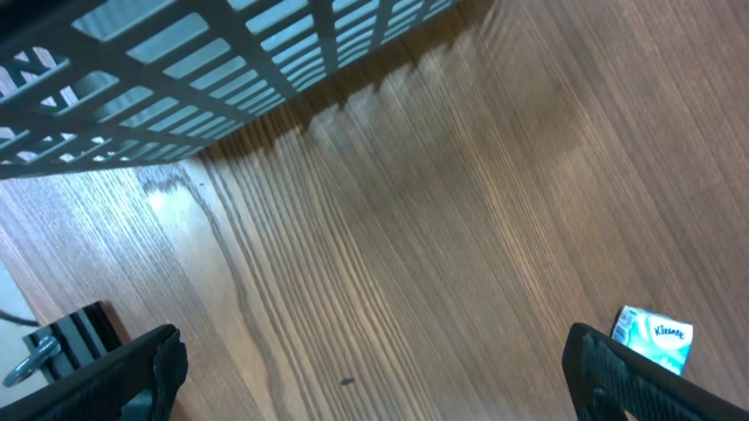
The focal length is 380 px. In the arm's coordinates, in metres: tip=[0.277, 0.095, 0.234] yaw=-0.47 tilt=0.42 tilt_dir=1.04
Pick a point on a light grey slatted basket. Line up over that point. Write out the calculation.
Light grey slatted basket: pixel (138, 76)
Where the gripper would land: (366, 240)
Gap right in the image ≈ -0.085 m
Gap up in the image ≈ 0.080 m
Image right, in the arm's axes = (cos(yaw), sin(yaw)) = (cos(-0.47), sin(-0.47)) = (0.892, -0.453)
Image up, in the arm's axes = (-sin(yaw), cos(yaw)) = (0.453, 0.892)
Move = gap right × image right + gap up × image up = -0.085 × (0.892, -0.453) + 0.080 × (0.453, 0.892) = (-0.040, 0.110) m
Goal = tip + move = (0.277, 0.095) + (-0.040, 0.110) = (0.237, 0.205) m
Distance to move = √((-0.040)² + 0.110²) = 0.117 m
Lined up before moving (within 0.02 m)? 0.117 ≥ 0.02, so no
